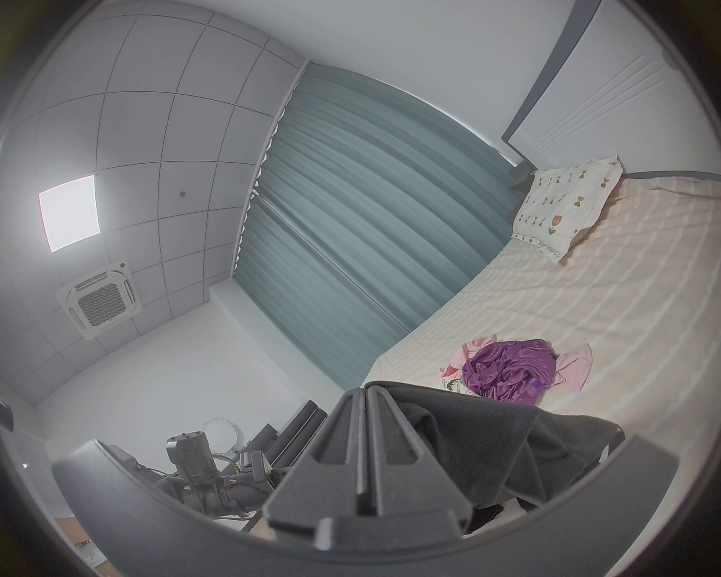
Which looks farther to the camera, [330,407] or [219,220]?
[330,407]

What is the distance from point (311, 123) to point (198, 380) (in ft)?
11.401

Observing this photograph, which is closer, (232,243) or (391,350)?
(391,350)

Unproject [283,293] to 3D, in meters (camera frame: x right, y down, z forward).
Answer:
(-1.068, 0.063, 2.607)

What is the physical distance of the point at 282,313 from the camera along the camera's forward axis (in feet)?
9.111

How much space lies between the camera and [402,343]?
1556 millimetres

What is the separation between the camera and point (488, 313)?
0.744 metres

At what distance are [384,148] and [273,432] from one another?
3246 mm

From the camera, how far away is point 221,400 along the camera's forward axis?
209.4 cm

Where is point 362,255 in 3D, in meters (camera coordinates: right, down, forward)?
(0.030, -0.327, 1.893)

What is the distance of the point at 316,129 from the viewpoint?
61.90 inches

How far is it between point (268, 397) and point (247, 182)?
2.964 m

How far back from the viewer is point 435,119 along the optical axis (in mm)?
1176

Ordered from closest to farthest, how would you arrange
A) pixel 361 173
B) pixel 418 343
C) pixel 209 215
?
pixel 418 343 < pixel 361 173 < pixel 209 215

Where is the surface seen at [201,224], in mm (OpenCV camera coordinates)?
(-1923, -786, 1881)

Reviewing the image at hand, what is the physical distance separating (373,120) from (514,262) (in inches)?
62.03

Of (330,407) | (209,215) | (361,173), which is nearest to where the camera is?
(361,173)

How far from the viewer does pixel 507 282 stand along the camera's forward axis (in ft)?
2.482

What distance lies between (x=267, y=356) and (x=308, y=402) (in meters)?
0.880

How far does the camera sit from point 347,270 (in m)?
2.031

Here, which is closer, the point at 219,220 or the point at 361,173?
the point at 361,173

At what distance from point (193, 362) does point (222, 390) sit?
594 millimetres

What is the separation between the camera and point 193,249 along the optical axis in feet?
6.647
